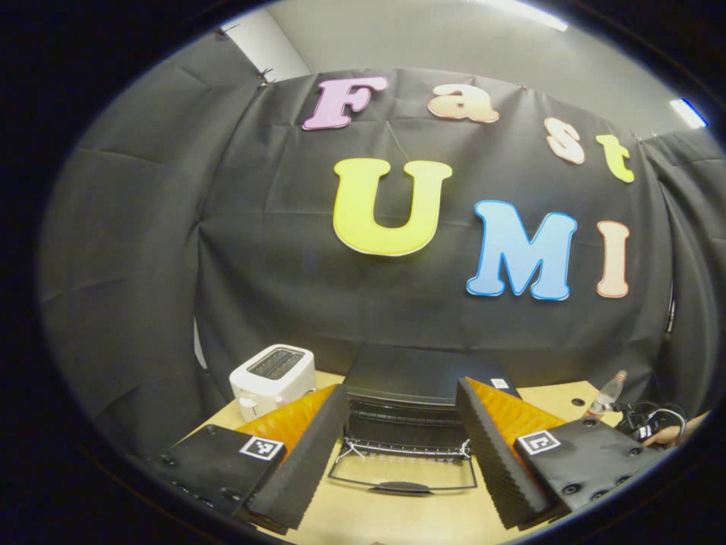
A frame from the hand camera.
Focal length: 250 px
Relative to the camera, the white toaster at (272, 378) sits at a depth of forty-four centimetres.
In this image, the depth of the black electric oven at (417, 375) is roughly forty-four centimetres.
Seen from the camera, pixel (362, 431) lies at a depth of forty-three centimetres.
